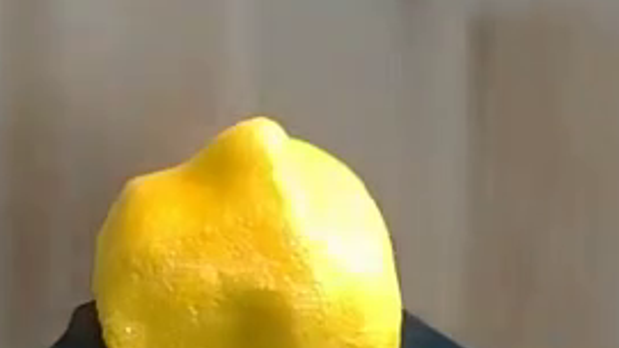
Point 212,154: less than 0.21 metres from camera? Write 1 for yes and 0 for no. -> 1
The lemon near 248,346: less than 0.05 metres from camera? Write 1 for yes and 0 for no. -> 0
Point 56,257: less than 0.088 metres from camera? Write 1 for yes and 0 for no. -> 0
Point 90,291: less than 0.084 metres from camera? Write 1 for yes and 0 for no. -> 0
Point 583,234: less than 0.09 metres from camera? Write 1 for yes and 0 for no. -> 0
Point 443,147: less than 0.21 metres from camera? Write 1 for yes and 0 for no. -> 1
